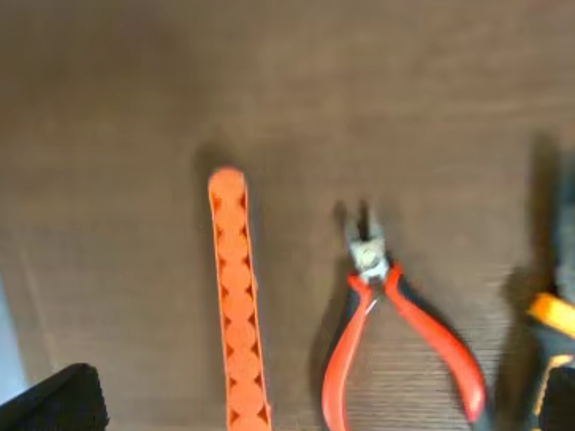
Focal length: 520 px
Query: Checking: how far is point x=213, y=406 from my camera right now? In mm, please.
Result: It's about 242mm away.
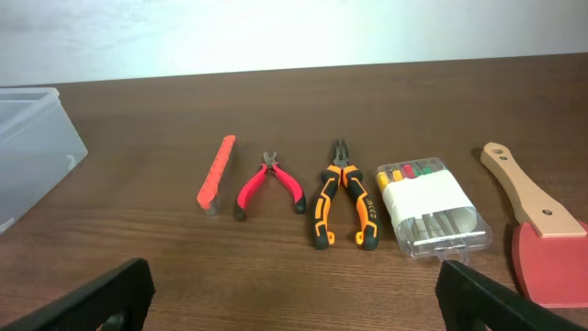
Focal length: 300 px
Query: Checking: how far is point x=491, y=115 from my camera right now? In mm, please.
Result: It's about 412mm away.
